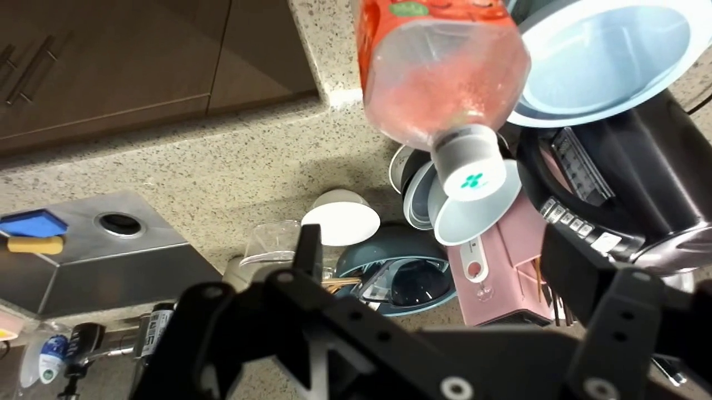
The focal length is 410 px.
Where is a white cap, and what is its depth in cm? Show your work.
Location: (468, 160)
Edges: (459, 128), (478, 199)
Apparent span = √((478 − 459)² + (199 − 128)²) = 73 px
Physical span ≈ 3.6 cm
Depth = focal length × physical span / apparent span = 410 × 3.6 / 73 = 20.2 cm
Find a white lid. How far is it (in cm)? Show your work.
Location: (349, 221)
Edges: (302, 223), (379, 223)
Apparent span = 379 − 302 = 77 px
Physical span ≈ 12.5 cm
Depth = focal length × physical span / apparent span = 410 × 12.5 / 77 = 66.6 cm
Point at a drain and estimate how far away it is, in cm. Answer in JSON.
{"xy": [122, 225], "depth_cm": 99.2}
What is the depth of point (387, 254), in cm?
67.9
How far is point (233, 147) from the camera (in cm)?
58.7
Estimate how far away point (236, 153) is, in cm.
59.8
